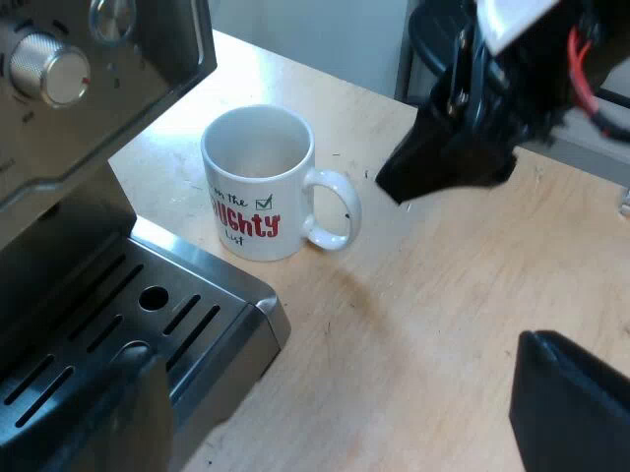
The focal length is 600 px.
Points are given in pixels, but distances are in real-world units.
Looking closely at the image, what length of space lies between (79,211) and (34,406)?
0.388 ft

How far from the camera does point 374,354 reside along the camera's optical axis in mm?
429

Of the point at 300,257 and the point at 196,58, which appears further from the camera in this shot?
the point at 300,257

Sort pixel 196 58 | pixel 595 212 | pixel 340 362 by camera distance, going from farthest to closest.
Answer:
1. pixel 595 212
2. pixel 340 362
3. pixel 196 58

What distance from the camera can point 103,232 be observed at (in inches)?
15.90

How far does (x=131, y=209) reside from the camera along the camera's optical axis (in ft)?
1.382

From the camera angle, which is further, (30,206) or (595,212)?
(595,212)

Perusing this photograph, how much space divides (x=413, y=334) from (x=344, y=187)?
0.395ft

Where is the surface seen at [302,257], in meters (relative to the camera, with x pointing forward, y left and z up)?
(0.481, 0.016, -0.005)

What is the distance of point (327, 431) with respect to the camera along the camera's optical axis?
393 millimetres

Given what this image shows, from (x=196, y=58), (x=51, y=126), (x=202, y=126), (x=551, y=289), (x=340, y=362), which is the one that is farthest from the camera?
(x=202, y=126)

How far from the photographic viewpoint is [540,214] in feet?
1.690

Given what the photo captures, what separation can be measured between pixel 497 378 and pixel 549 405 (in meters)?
0.333

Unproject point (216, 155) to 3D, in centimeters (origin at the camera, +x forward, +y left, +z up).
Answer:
(44.3, 7.9, 7.1)

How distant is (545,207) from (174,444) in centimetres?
36.1

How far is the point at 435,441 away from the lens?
0.391m

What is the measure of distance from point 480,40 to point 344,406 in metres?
0.247

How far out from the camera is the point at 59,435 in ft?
0.273

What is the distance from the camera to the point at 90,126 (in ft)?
0.677

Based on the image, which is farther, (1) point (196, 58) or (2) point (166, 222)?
(2) point (166, 222)

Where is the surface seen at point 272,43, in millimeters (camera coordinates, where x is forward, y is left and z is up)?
(1491, 126, 516)

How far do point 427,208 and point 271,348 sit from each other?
199mm

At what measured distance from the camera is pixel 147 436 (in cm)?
10.5
